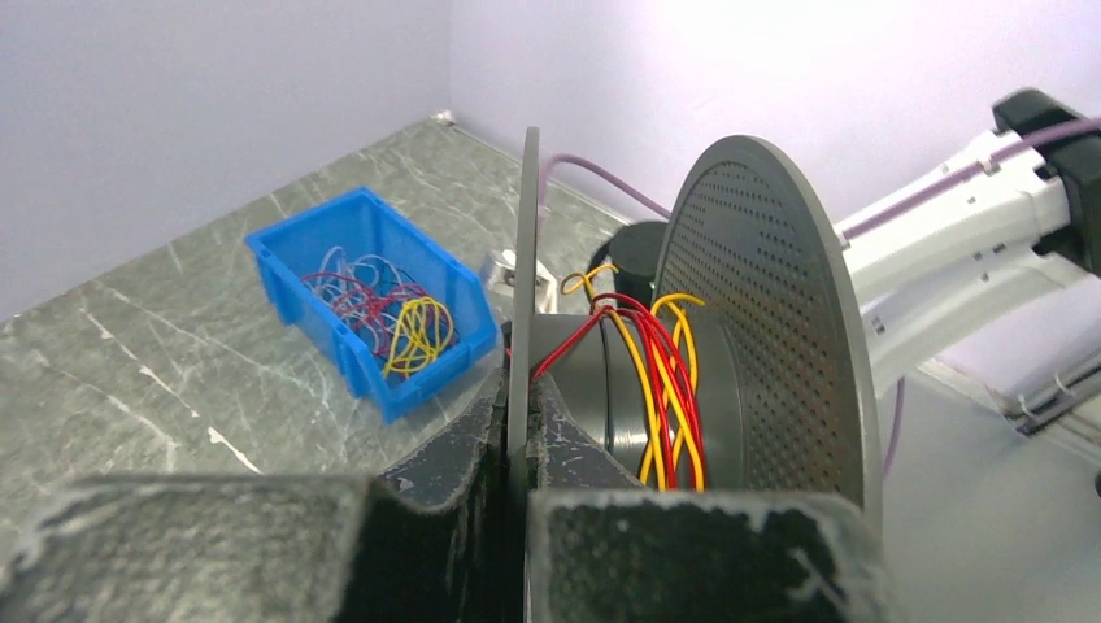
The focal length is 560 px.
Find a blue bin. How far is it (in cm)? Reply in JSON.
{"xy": [353, 221], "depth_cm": 67.5}
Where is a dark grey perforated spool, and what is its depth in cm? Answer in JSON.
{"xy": [751, 252], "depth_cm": 15.5}
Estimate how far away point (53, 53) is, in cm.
52.9
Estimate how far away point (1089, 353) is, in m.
0.653
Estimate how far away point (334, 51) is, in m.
0.778
